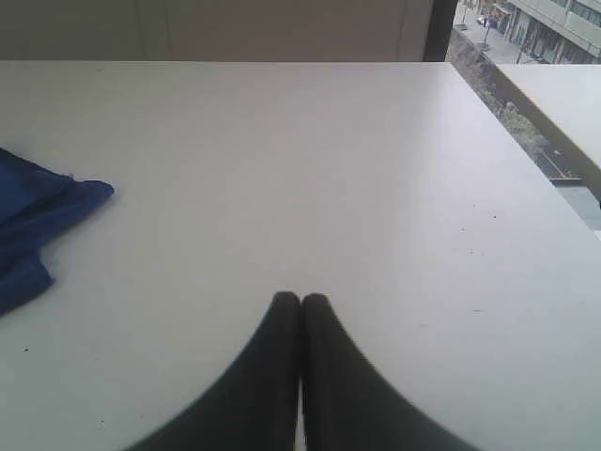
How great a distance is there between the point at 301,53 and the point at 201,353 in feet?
2.05

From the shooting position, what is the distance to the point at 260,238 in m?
0.37

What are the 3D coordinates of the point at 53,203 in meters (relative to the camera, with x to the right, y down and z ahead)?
(-0.205, -0.002, 0.389)

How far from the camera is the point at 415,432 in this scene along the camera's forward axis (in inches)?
2.47

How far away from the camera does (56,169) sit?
0.45 meters

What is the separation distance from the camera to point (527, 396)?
0.877 feet

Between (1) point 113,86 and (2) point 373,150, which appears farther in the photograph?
(1) point 113,86

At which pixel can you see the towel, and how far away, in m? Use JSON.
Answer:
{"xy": [38, 220], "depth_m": 0.365}

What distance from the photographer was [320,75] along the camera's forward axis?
0.66 metres

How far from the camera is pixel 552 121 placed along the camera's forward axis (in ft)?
1.89

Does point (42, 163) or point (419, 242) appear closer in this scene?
point (419, 242)

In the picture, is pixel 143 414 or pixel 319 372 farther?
pixel 143 414

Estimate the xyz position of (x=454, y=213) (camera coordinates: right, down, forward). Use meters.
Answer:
(0.134, 0.007, 0.403)

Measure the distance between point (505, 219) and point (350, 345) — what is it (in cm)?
35.2

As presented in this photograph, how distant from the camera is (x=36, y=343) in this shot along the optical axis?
0.29 m

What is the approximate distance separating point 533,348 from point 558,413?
1.71 inches

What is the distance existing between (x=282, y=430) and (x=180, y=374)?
0.23 meters

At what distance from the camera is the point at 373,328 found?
0.30 m
